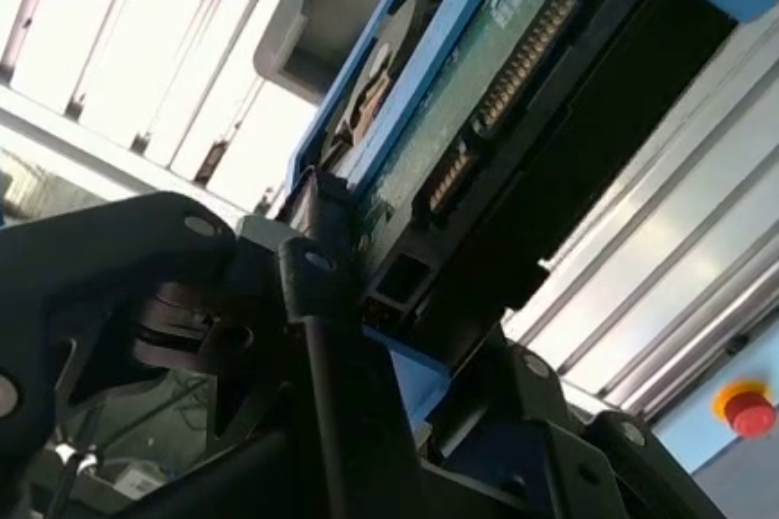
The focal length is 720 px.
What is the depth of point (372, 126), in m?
0.162
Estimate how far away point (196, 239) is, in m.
0.107
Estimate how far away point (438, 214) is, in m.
0.116
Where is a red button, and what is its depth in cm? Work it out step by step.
Pixel: (751, 415)
Edges: (734, 397), (767, 430)
Apparent span = √((767 − 734)² + (430 − 397)²) = 47 px
Physical span ≈ 2.9 cm
Distance = focal length × physical span / apparent span = 720 × 2.9 / 47 = 44.4 cm
